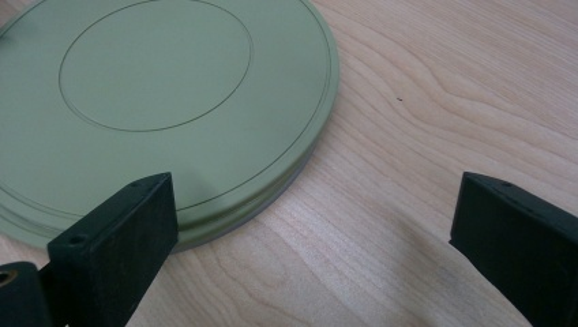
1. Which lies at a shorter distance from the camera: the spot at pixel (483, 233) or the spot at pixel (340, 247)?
The spot at pixel (483, 233) is nearer.
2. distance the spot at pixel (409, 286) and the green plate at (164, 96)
It's about 118 millimetres.
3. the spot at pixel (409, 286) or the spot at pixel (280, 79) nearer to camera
The nearer one is the spot at pixel (409, 286).
